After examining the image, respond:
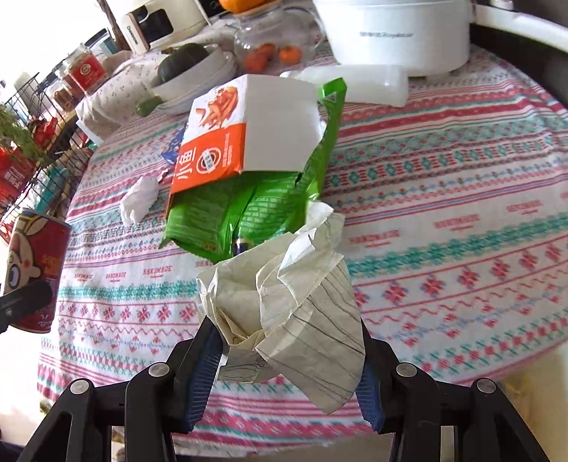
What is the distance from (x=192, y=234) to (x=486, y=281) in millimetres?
245

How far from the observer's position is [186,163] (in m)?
0.235

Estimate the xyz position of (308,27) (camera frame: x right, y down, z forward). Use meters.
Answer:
(0.041, -0.338, 0.378)

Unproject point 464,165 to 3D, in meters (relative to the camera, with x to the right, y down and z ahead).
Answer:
(0.169, -0.063, 0.221)

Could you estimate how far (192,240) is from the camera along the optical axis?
9.60 inches

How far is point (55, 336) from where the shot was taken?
266 mm

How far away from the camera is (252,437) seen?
0.175 m

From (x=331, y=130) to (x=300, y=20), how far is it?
30.6 cm

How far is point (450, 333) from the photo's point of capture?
0.517ft

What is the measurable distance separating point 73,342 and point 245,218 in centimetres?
27.3

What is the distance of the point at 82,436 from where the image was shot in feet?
0.114

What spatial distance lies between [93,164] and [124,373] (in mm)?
485

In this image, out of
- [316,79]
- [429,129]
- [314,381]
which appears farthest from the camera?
[316,79]

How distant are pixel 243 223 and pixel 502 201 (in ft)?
0.753

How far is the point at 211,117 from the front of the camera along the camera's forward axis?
0.807ft

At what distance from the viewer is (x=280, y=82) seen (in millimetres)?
245

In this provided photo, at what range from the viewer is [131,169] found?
16.62 inches

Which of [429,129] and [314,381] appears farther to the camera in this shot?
[429,129]

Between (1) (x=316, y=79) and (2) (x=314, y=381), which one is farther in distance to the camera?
(1) (x=316, y=79)

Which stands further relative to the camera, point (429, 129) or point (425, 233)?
point (429, 129)

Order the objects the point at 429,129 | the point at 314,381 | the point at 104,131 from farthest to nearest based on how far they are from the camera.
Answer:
1. the point at 104,131
2. the point at 429,129
3. the point at 314,381

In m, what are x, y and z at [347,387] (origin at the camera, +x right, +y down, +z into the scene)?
(0.018, 0.045, 0.071)

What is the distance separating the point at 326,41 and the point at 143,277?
1.489 ft
